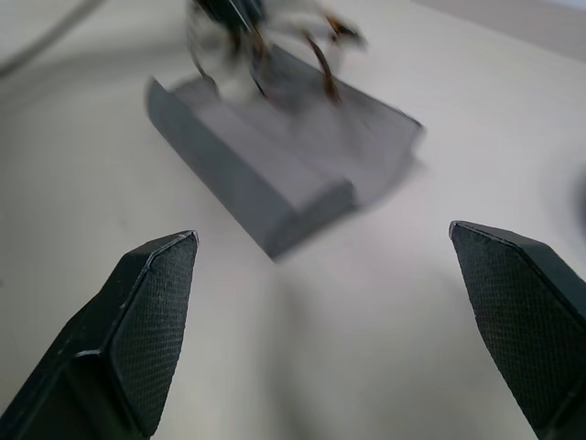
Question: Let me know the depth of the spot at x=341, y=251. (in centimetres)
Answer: 18.9 centimetres

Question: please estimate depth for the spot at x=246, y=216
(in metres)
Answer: 0.188 metres

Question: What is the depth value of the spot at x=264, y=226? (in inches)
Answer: 6.9 inches

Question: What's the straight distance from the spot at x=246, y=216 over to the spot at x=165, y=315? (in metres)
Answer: 0.115 metres

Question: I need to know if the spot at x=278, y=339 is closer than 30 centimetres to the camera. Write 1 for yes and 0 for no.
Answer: 1

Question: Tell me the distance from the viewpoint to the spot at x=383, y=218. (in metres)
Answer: 0.204 metres

